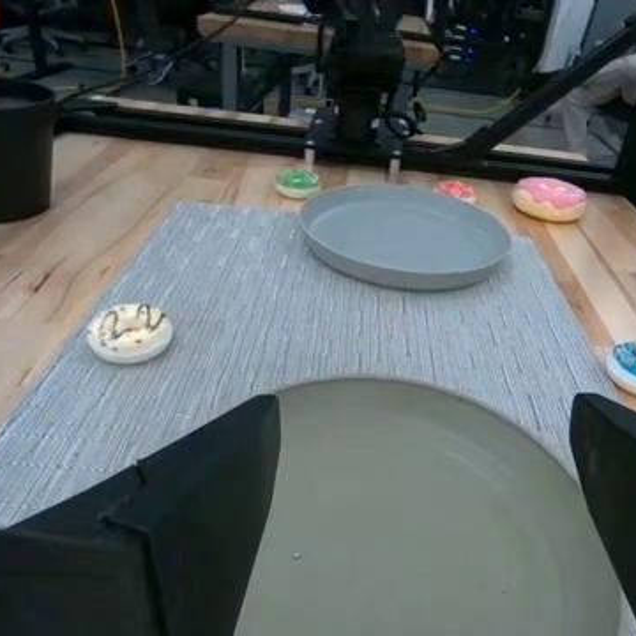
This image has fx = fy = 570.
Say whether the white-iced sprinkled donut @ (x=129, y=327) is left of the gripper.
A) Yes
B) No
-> A
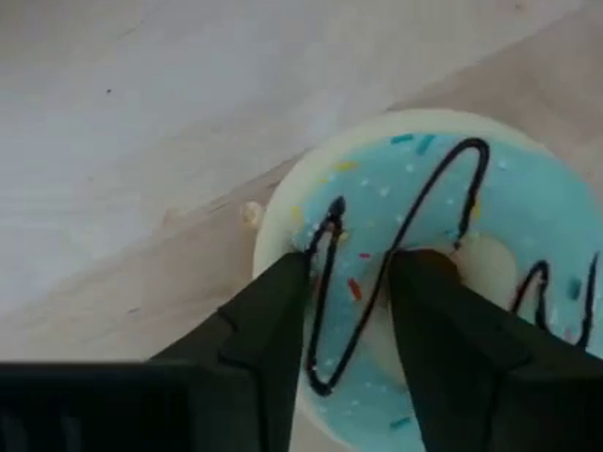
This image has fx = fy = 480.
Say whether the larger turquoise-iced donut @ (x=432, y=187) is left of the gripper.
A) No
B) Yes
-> A
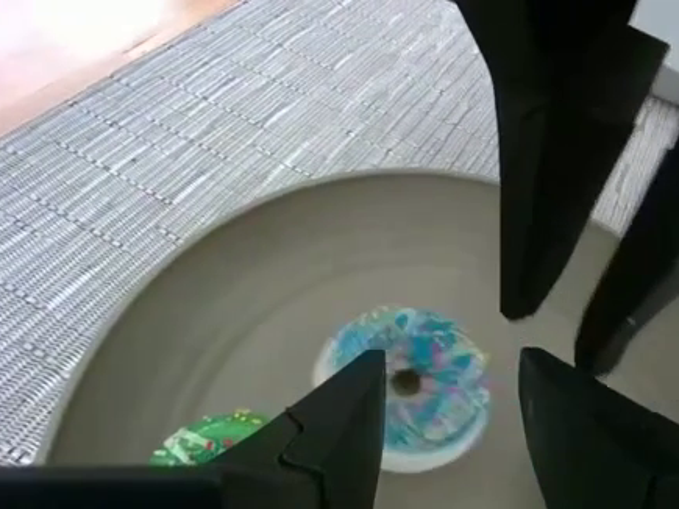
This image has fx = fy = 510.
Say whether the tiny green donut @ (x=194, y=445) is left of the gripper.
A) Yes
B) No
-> A
